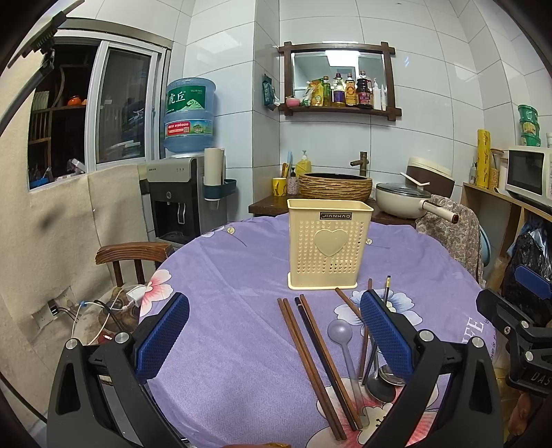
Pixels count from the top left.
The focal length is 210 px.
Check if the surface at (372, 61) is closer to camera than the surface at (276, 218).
No

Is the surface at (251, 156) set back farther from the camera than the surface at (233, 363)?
Yes

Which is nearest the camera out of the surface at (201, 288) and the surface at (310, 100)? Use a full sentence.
Comparing the surface at (201, 288) and the surface at (310, 100), the smaller distance from the camera belongs to the surface at (201, 288).

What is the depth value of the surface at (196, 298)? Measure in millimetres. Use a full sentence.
The z-distance from the camera to the surface at (196, 298) is 344 millimetres.

